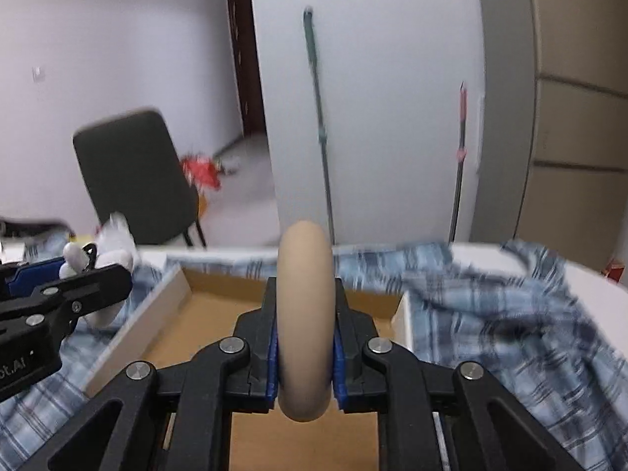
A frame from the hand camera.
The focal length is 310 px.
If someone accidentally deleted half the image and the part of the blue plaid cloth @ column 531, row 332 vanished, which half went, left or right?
Right

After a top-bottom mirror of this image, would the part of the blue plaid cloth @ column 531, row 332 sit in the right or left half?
Right

